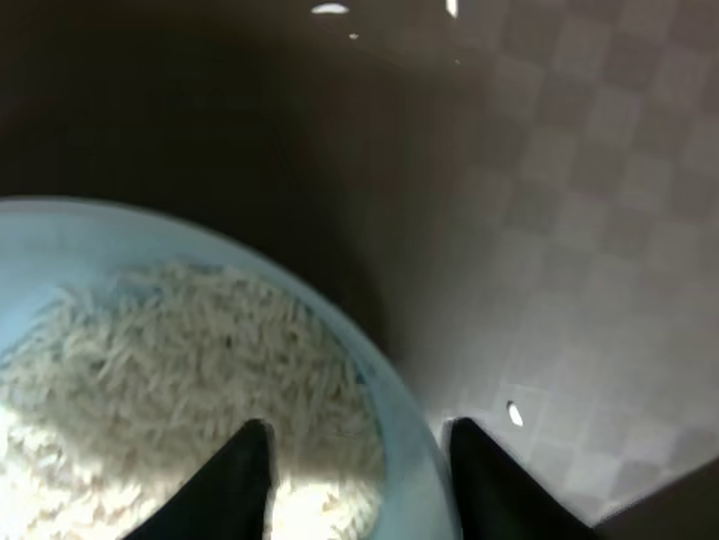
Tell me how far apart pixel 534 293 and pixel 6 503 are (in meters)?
0.131

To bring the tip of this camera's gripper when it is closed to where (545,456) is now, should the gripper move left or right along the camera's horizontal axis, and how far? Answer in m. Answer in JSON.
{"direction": "right", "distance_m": 0.049}

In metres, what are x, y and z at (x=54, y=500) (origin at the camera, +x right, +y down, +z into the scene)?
(-0.068, 0.052, 0.108)

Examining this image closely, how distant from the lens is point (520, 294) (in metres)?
0.118

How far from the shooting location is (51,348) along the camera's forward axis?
0.346 ft

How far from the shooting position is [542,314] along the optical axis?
0.390 ft

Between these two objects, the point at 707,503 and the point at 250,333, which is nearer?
the point at 250,333

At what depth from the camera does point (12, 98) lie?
0.350 ft

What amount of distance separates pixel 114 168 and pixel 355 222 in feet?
0.184

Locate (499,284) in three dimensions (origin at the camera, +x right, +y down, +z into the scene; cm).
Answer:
(3.4, 0.3, 11.7)

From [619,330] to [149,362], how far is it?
0.112 m

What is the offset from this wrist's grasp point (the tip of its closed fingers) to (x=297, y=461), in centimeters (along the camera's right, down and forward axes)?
(-1.3, 0.8, 1.3)

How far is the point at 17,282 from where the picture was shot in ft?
0.330

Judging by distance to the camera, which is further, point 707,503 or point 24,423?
point 707,503

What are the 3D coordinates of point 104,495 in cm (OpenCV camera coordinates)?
(-5.7, 5.0, 10.8)

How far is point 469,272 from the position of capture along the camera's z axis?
4.59 inches

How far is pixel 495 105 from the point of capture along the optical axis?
0.111 meters

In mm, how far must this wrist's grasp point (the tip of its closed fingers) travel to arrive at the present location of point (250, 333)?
32

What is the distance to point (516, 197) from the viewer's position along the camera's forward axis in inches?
4.50

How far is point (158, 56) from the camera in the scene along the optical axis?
0.106 metres

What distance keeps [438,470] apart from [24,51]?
0.412 feet

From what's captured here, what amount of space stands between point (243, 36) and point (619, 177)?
0.302 ft

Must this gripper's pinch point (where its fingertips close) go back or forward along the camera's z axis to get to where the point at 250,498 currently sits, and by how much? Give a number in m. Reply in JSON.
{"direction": "back", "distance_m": 0.018}

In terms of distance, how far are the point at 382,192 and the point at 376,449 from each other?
0.058m
